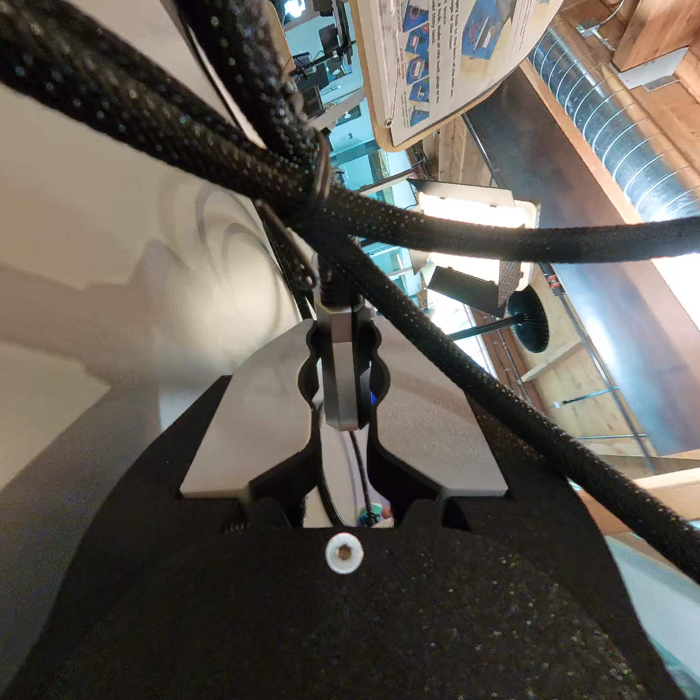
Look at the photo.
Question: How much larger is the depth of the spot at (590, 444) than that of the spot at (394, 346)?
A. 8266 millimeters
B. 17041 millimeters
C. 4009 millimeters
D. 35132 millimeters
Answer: C

